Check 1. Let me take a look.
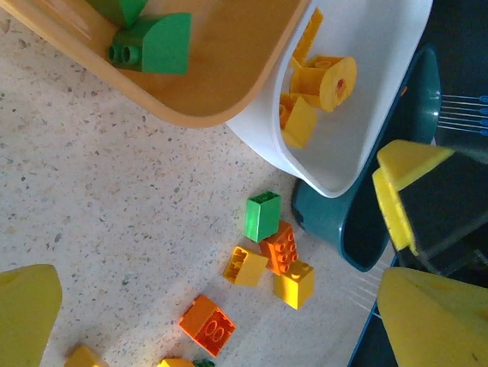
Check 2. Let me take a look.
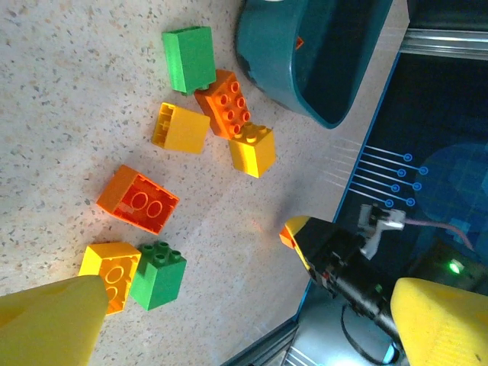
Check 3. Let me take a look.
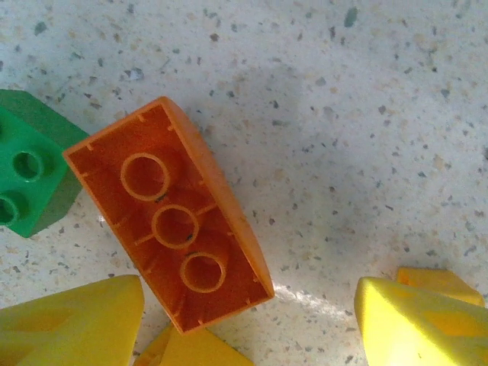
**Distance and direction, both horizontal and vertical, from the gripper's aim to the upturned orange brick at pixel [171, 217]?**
Left: 23 mm and up: 22 mm

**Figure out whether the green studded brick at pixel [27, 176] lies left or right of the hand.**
Left

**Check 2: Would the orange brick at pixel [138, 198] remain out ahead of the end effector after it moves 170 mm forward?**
No

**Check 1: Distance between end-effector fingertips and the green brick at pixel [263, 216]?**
215 mm

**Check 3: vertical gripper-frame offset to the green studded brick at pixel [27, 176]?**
Up: 38 mm

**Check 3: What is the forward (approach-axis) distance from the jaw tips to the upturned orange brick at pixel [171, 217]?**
7 mm

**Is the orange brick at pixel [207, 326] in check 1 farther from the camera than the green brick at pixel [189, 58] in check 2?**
Yes

